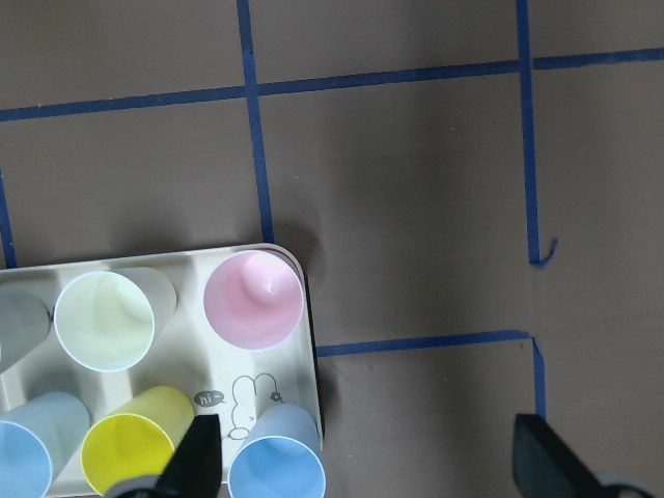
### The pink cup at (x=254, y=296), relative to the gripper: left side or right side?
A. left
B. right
A. left

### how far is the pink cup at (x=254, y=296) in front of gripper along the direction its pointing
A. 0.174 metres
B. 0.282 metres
B. 0.282 metres

